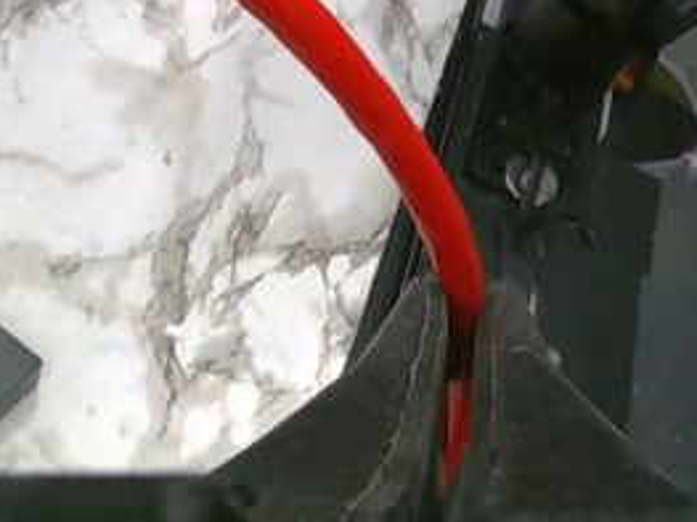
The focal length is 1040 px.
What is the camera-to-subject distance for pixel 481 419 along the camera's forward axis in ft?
0.312

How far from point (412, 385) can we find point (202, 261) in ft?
1.211

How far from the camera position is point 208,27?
1.710 feet

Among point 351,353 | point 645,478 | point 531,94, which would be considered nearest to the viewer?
point 645,478

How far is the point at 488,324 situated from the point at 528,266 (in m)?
0.401

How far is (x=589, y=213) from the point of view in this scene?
543mm

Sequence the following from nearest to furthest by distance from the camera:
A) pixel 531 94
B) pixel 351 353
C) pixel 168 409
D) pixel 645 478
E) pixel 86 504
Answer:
pixel 86 504
pixel 645 478
pixel 168 409
pixel 351 353
pixel 531 94

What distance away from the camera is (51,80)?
0.481m

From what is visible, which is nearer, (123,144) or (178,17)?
(123,144)

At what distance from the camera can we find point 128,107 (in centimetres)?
48.7

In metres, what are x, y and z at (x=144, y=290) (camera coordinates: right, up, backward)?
(-0.083, -0.011, -0.453)

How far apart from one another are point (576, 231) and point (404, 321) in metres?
0.427

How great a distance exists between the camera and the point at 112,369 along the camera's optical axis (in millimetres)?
434

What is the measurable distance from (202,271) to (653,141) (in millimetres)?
277

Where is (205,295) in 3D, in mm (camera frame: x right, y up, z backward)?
(-59, -14, -460)

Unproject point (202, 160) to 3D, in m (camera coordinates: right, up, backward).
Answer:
(-0.065, 0.047, -0.488)

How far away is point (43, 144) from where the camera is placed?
467mm

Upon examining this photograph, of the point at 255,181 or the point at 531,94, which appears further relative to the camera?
the point at 531,94

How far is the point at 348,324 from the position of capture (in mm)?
475

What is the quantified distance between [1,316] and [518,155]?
259 millimetres

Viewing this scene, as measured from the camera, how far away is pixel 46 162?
46.3cm

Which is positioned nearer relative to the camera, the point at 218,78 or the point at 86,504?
the point at 86,504

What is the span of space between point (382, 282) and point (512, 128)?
0.120 metres
